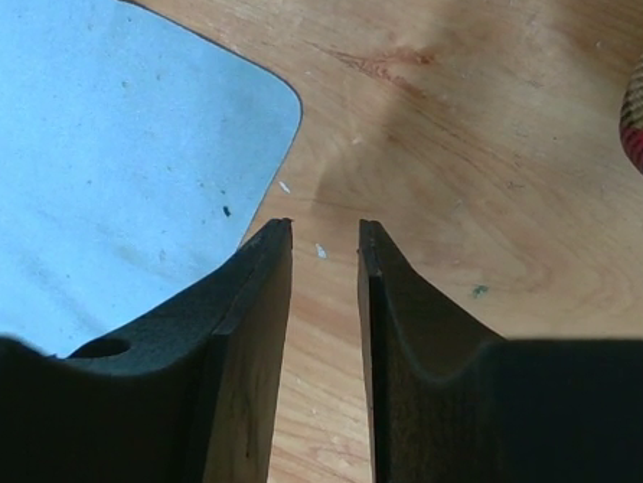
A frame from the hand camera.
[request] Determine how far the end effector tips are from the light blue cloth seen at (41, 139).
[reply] approximately 0.09 meters
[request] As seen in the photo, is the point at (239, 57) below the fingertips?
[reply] no
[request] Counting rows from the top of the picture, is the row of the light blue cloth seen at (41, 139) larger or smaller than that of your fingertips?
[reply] smaller
